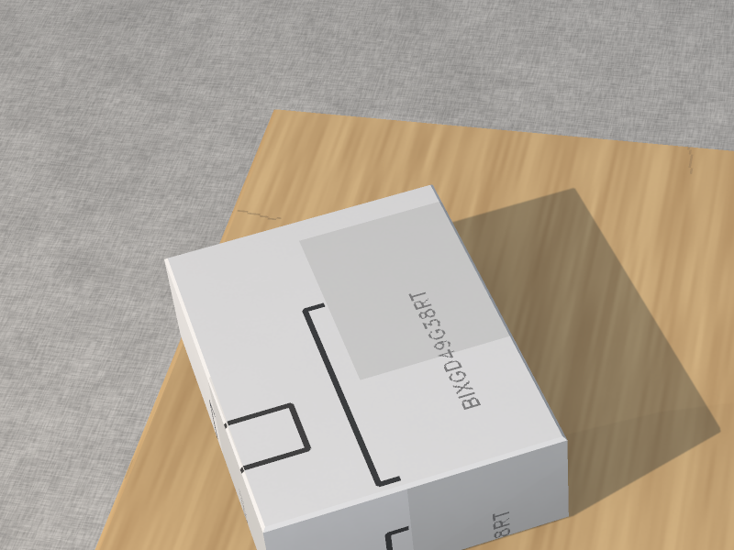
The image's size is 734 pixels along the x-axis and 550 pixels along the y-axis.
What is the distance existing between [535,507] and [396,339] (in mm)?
50

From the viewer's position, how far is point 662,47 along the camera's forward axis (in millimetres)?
1997

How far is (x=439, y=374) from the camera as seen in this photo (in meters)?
0.452

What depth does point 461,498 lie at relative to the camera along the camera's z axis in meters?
0.438

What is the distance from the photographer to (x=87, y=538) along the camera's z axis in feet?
5.291

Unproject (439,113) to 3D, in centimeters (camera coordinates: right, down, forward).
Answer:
(7.2, -15.9, 195.3)

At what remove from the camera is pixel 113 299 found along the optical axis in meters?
1.806

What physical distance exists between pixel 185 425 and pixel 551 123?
1.472 m

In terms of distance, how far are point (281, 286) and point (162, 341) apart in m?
1.298

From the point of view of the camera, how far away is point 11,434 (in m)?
1.700

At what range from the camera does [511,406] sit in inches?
17.45

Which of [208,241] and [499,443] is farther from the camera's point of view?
[208,241]

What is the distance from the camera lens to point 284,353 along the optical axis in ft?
1.510

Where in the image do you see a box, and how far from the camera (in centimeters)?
(368,384), 45.1 centimeters

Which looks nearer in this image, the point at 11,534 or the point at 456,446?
the point at 456,446

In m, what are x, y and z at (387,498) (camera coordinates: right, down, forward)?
(0.004, 0.048, 0.430)

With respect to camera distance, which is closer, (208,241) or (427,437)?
(427,437)

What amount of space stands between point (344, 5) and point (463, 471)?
1.690 meters
